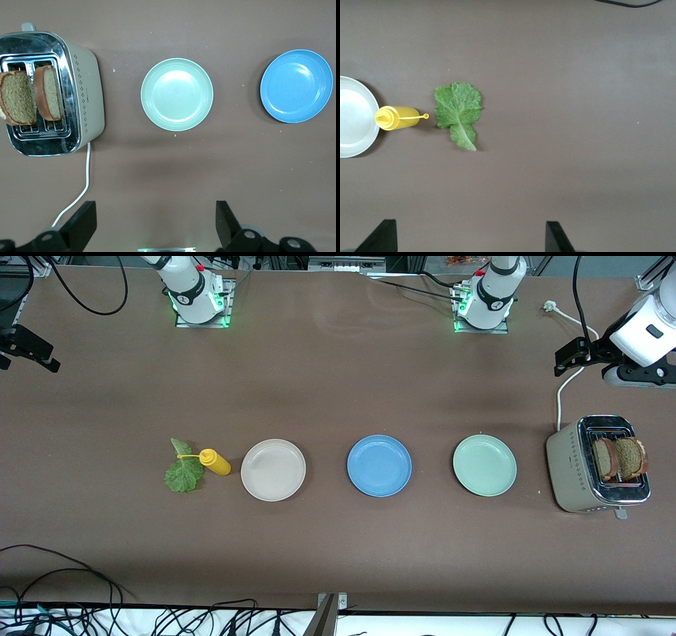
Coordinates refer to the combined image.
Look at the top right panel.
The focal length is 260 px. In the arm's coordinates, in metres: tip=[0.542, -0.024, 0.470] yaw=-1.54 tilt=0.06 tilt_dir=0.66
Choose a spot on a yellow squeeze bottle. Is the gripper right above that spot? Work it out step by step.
Yellow squeeze bottle: pixel (396, 118)
Spot straight below the gripper: (490, 145)
Gap right in the picture ≈ -0.175 m
Gap up in the picture ≈ 0.069 m
Picture right, in the arm's axes = (cos(yaw), sin(yaw)) = (cos(-1.54), sin(-1.54)) = (0.031, -1.000)
Picture up, in the arm's axes = (-sin(yaw), cos(yaw)) = (1.000, 0.031)
Move = gap right × picture right + gap up × picture up = -0.175 × (0.031, -1.000) + 0.069 × (1.000, 0.031) = (0.064, 0.177) m
Goal = tip + move = (0.542, -0.024) + (0.064, 0.177) = (0.606, 0.153) m
Distance to move = √(0.064² + 0.177²) = 0.188 m
Lined up (within 0.02 m)? 0.188 ≥ 0.02, so no
